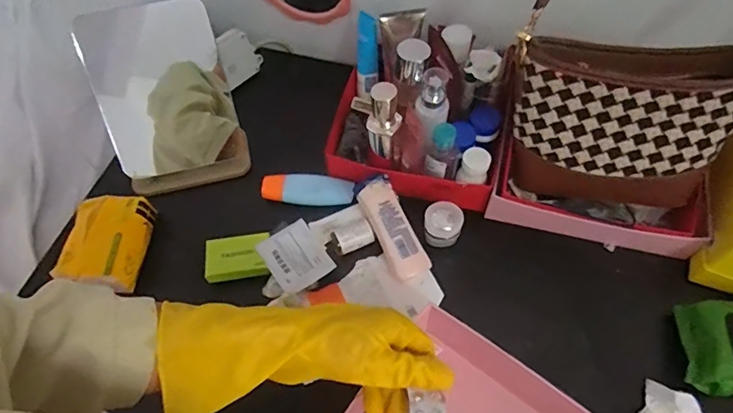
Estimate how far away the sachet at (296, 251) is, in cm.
61.4
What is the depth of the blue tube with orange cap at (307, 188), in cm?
67.5
